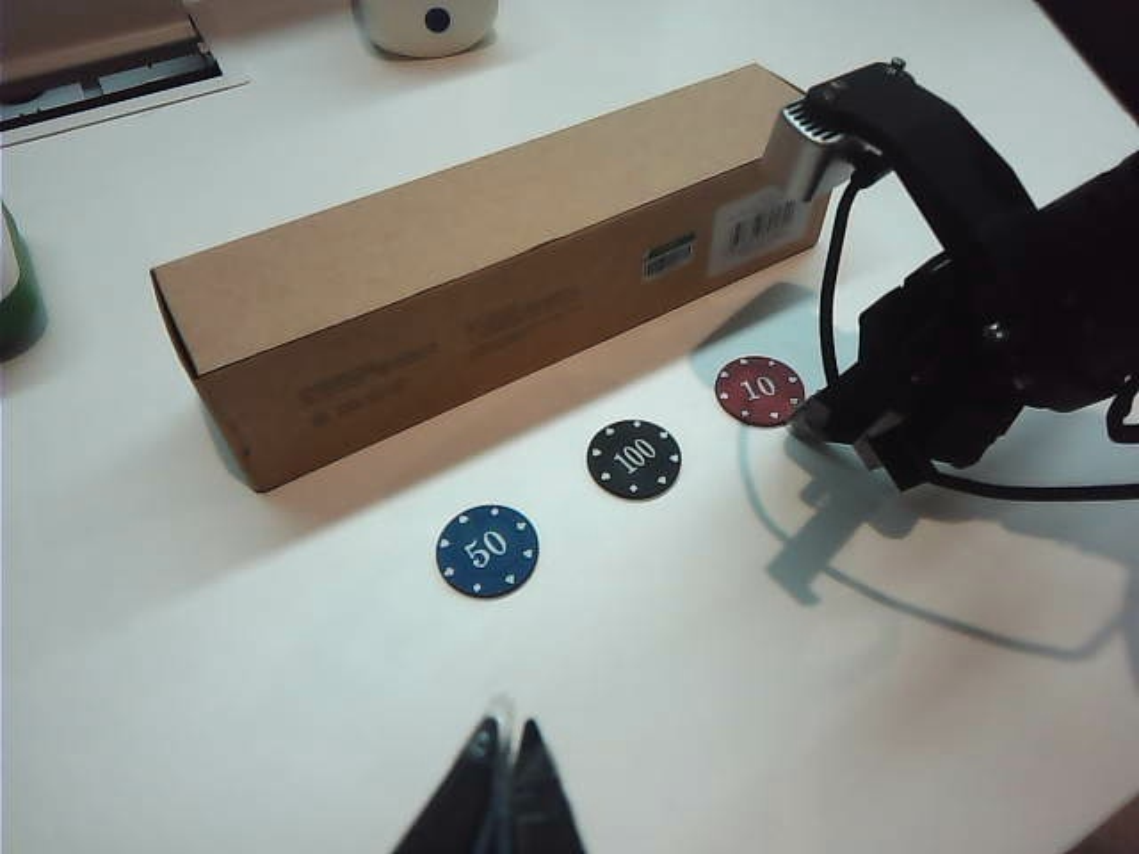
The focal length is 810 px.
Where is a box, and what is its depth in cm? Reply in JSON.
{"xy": [339, 328], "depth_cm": 28.2}
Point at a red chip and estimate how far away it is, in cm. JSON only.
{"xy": [760, 390], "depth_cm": 35.0}
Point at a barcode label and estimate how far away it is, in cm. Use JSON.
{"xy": [760, 221], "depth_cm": 37.2}
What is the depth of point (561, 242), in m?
0.312
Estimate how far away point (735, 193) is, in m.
0.349
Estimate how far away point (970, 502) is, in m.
0.317
